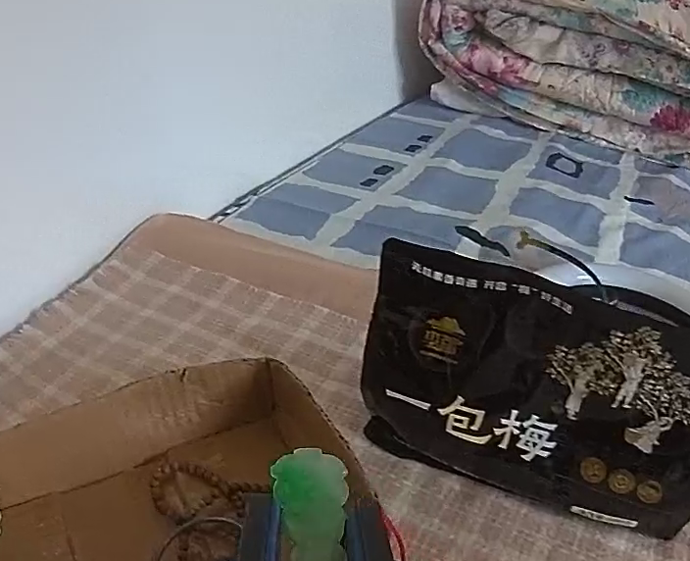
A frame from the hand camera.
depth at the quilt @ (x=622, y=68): 93 centimetres.
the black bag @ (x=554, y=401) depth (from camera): 34 centimetres.
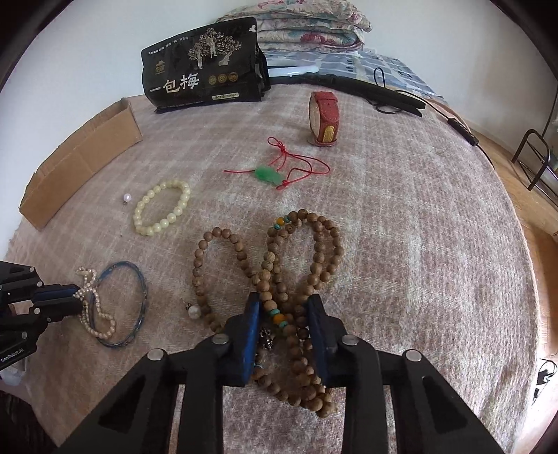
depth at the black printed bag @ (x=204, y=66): 25 centimetres.
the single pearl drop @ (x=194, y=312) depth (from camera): 12 centimetres.
